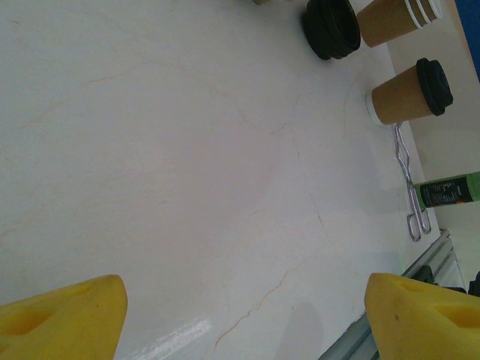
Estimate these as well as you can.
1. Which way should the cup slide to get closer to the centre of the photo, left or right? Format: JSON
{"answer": "left"}
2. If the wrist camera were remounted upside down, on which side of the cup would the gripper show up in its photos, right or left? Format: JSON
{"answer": "right"}
